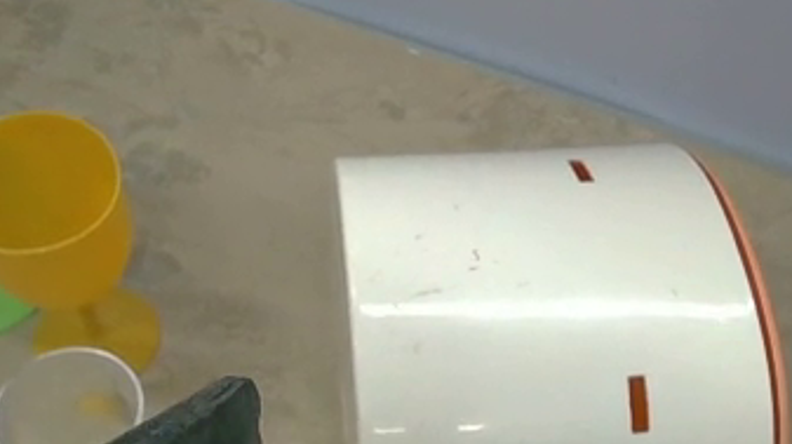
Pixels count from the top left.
To get my fingers lined up with the big white cylinder, which way and how far do I move sideways in meters? 0.014 meters to the right, roughly.
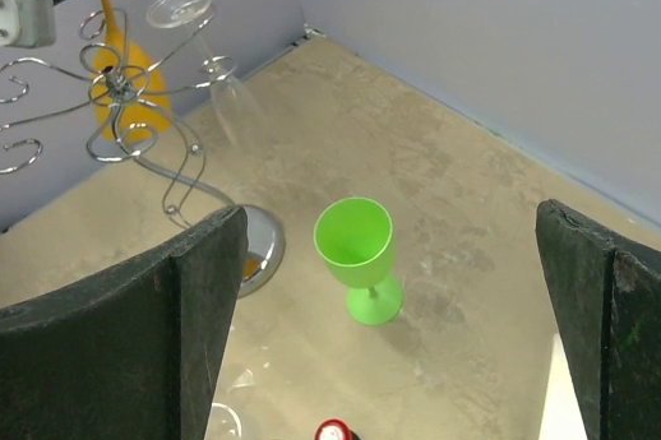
To get my fingers lined up with the green plastic goblet, which way and how far do I move sideways in meters? 0.043 meters to the left, roughly.
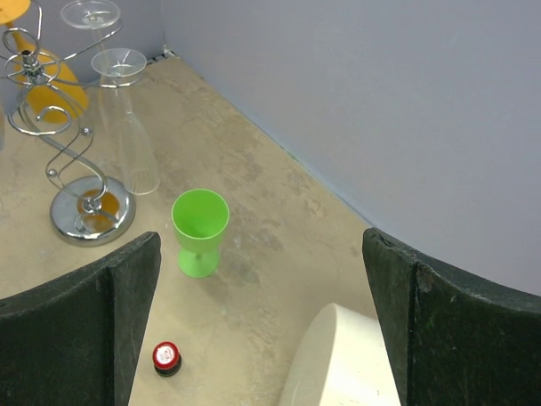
To get my fingers lined up with the red cap, which way and how far do I move sideways in meters? 0.132 meters to the left, roughly.
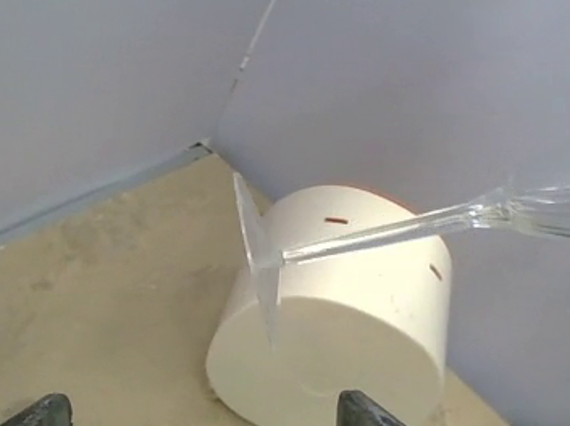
To get my fingers lined up with the big white cylinder, which way and how far do I move sideways in meters? 0.120 meters to the right, roughly.
